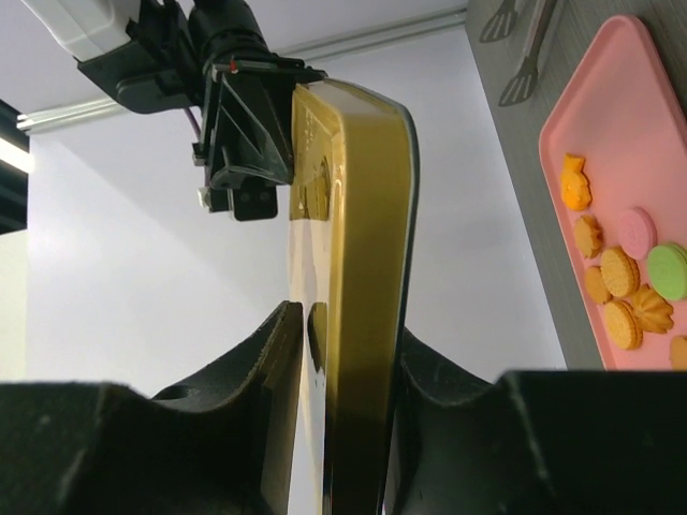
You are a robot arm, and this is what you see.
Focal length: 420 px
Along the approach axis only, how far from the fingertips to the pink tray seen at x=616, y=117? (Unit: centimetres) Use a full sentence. The remaining forward travel before the fingers are even with the pink tray is 24.0 cm.
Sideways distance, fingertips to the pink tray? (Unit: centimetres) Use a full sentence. Measured left/right from the fingertips, the pink tray sits 23.9 cm to the right.
